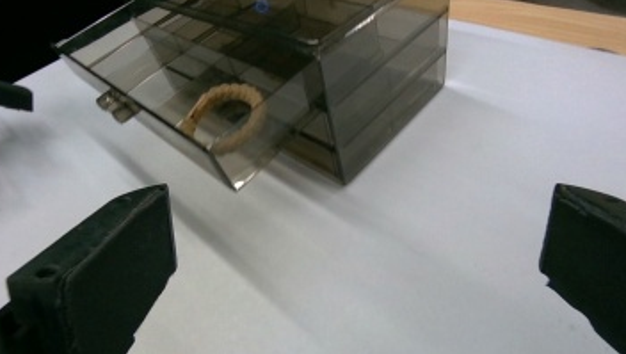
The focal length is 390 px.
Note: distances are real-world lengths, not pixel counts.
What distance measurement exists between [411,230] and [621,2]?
1.68 m

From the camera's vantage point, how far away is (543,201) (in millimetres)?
234

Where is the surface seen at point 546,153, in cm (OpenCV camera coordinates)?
(15.9, -1.6, 25.7)

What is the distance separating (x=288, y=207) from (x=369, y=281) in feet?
0.26

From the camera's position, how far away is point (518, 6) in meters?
0.42

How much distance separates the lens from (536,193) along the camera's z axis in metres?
0.24

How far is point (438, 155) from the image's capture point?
27.5cm

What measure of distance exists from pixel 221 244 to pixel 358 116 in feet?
0.41

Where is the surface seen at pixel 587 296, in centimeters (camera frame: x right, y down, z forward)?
(5.7, 2.5, 7.8)

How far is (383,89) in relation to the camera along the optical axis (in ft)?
0.82

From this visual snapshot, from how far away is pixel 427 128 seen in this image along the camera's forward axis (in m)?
0.29

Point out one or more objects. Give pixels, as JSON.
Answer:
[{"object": "tan braided ring", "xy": [224, 114]}]

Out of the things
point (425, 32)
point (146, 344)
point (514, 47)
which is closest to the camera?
point (146, 344)

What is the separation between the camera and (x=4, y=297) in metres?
0.27

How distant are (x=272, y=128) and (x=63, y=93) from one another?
1.271 ft

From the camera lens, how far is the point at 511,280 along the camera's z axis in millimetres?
207

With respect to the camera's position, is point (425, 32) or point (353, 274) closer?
point (353, 274)

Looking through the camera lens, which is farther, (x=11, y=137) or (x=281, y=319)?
(x=11, y=137)
